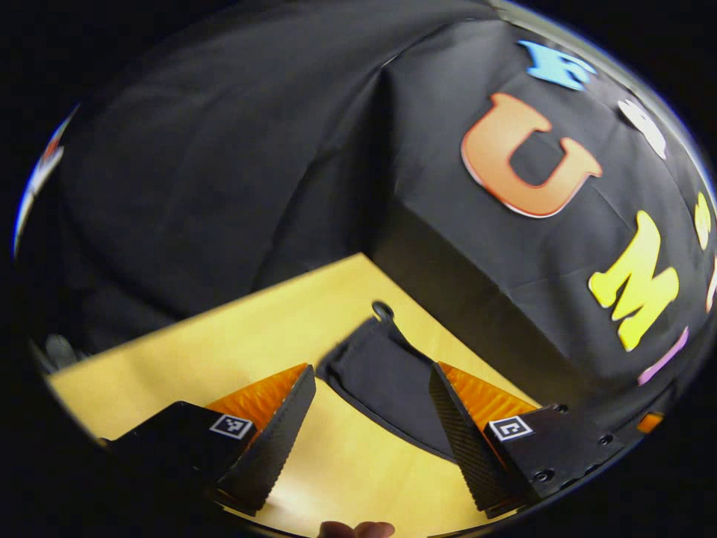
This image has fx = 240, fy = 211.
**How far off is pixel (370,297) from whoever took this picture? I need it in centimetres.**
49.1 centimeters.

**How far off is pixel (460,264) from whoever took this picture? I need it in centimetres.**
45.8 centimeters.

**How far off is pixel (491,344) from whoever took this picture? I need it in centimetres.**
48.9 centimeters.

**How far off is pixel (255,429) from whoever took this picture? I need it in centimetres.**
6.8 centimeters.

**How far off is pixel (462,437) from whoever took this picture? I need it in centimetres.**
7.2 centimeters.

